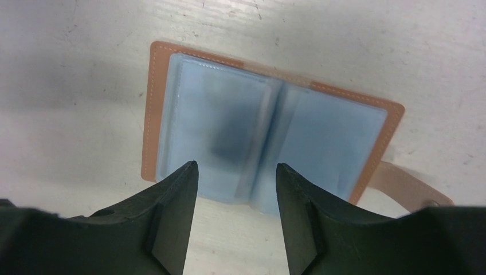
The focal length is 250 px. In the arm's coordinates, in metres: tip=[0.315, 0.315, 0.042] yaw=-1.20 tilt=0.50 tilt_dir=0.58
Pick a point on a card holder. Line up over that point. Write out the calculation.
Card holder: at (242, 117)
Where the gripper would land: (239, 153)
Offset right in the picture ≈ 0.001 m
Offset up in the picture ≈ 0.025 m
Picture right, in the arm's axes = (cos(yaw), sin(yaw)) = (cos(-1.20), sin(-1.20)) = (0.362, -0.932)
Picture up, in the arm's axes = (-sin(yaw), cos(yaw)) = (0.932, 0.362)
Move = offset right × picture right + offset up × picture up = 0.001 × (0.362, -0.932) + 0.025 × (0.932, 0.362) = (0.024, 0.008) m
New position = tip + move = (0.315, 0.315) + (0.024, 0.008) = (0.339, 0.323) m
Length of the move = √(0.024² + 0.008²) = 0.025 m
Lined up to begin with (within 0.02 m)? 0.025 ≥ 0.02, so no
